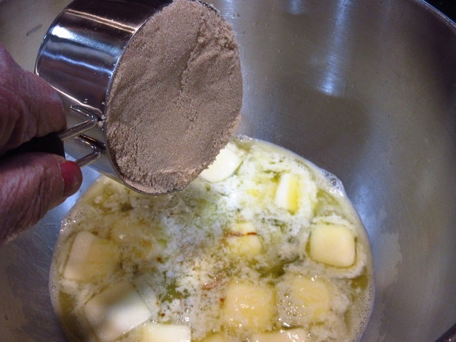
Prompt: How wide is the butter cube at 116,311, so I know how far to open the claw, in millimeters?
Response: About 29 mm.

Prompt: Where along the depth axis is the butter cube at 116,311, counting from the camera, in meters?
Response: Roughly 0.307 m from the viewpoint.

